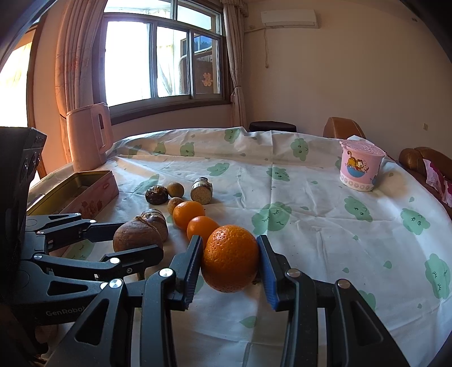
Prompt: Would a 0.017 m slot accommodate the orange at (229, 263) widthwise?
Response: nope

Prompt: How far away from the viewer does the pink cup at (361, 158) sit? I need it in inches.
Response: About 9.5 in from the camera.

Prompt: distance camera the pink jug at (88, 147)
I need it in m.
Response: 0.403 m.

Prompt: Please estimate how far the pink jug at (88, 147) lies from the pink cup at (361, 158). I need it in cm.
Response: approx 71.0 cm

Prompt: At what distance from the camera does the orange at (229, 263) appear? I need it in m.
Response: 0.091 m or so.

